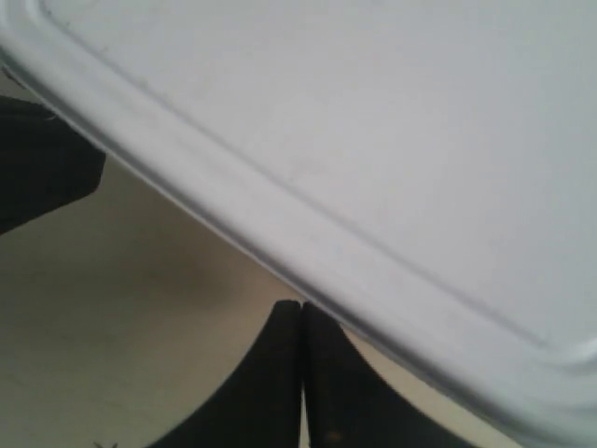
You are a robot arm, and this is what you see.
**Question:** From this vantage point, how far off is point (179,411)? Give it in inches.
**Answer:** around 5.8 in

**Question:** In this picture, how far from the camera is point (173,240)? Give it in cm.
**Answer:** around 16.5 cm

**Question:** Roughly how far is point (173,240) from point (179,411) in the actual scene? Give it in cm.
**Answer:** around 5.6 cm

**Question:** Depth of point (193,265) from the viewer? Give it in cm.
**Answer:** around 16.1 cm

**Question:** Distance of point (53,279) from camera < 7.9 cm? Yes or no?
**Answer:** no

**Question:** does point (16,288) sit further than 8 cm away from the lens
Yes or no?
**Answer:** yes

